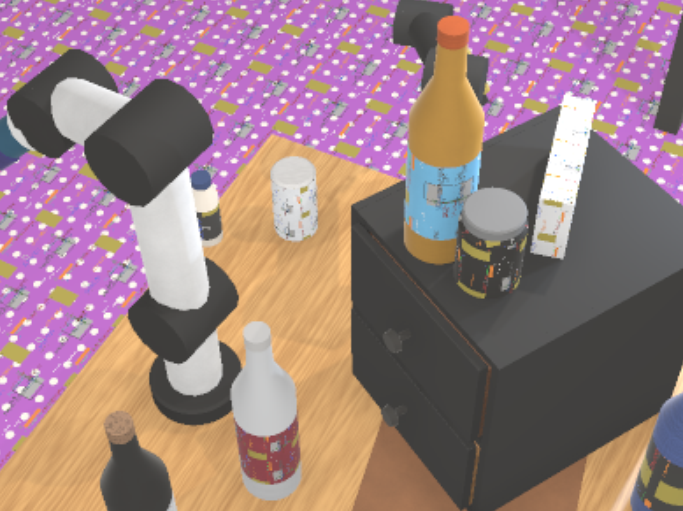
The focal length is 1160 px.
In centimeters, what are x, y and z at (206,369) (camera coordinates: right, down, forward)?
(-17.5, 14.8, 149.3)

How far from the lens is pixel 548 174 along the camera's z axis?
1259 mm

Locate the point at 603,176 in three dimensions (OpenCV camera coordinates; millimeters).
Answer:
(305, -93, 1380)

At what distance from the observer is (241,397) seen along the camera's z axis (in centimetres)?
132.2

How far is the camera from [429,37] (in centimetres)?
146.1

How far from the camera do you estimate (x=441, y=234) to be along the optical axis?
1.257m

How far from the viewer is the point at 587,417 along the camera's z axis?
1.420 metres

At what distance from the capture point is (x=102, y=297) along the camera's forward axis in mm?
2750

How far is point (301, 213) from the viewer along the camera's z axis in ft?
5.568

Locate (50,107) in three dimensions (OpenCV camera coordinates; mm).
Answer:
(-349, -176, 1364)

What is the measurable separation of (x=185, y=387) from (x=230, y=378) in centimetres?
6.5

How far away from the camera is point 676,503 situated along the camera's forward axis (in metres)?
1.380

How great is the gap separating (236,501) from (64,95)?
548 millimetres

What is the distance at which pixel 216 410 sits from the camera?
4.987ft
